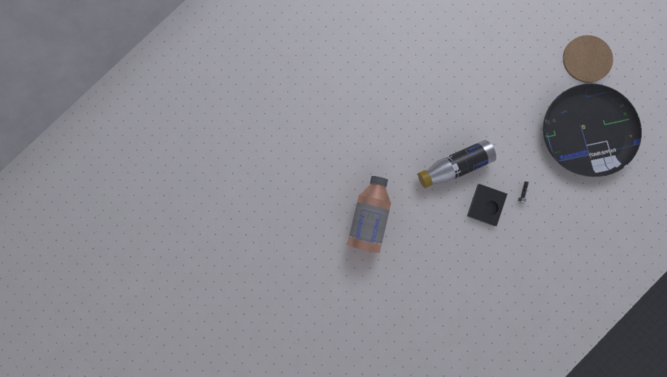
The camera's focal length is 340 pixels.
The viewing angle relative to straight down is 5°.
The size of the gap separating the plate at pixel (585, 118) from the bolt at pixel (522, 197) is 0.058 m.
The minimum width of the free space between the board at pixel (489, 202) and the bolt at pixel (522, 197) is 0.022 m.
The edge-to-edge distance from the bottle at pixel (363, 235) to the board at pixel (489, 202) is 0.143 m.
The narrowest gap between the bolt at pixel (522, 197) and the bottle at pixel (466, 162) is 0.069 m.
